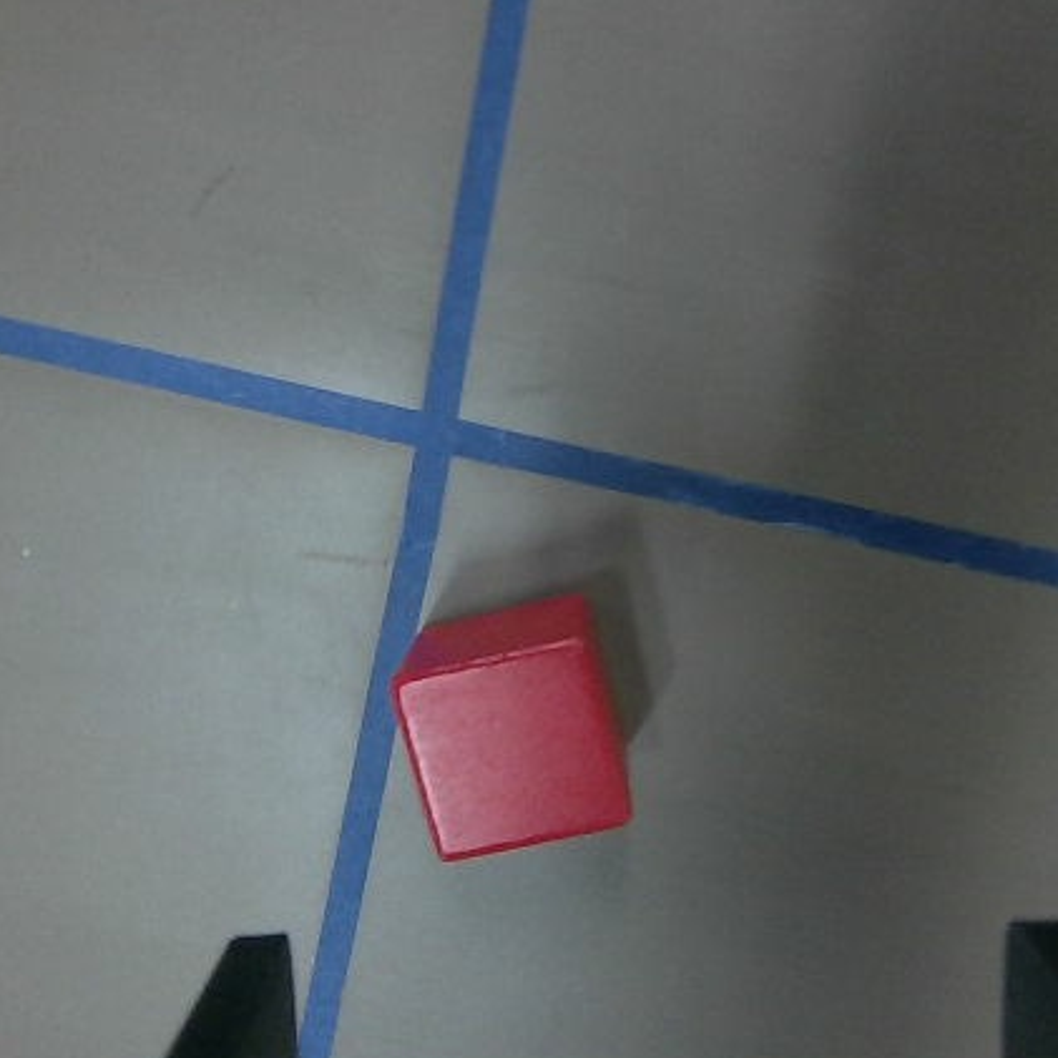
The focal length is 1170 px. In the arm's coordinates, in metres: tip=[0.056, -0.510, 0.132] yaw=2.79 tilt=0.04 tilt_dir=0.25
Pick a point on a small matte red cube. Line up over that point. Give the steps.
Small matte red cube: at (501, 694)
Where the gripper would land: (619, 661)
Error right in the picture ≈ -0.028 m
Error up in the picture ≈ 0.005 m (as if seen from straight overhead; perspective puts the point's pixel below the landing spot)
Picture right, in the arm's axes = (cos(yaw), sin(yaw)) = (cos(2.79), sin(2.79)) = (-0.939, 0.344)
Picture up, in the arm's axes = (-sin(yaw), cos(yaw)) = (-0.344, -0.939)
Move = error right × picture right + error up × picture up = -0.028 × (-0.939, 0.344) + 0.005 × (-0.344, -0.939) = (0.025, -0.014) m
Target = tip + move = (0.056, -0.510) + (0.025, -0.014) = (0.081, -0.524) m
Distance to move = √(0.025² + (-0.014)²) = 0.029 m
Lined up already (within 0.02 m)? 0.029 ≥ 0.02, so no
